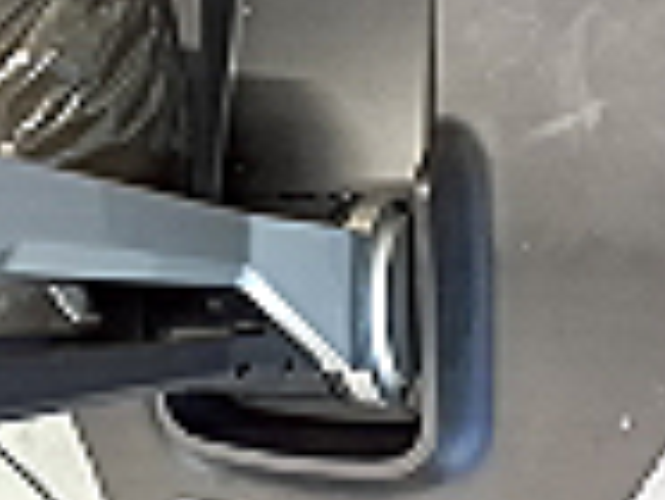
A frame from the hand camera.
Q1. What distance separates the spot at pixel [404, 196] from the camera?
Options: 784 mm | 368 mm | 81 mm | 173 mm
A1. 368 mm

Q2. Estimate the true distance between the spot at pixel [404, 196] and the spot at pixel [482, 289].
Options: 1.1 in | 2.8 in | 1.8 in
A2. 2.8 in

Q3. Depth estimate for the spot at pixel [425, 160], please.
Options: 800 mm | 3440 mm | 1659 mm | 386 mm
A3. 386 mm

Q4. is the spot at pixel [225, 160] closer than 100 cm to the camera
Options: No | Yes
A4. Yes

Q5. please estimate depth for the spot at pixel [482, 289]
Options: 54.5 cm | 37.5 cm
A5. 37.5 cm

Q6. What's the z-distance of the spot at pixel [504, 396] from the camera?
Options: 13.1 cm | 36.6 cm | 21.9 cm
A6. 36.6 cm

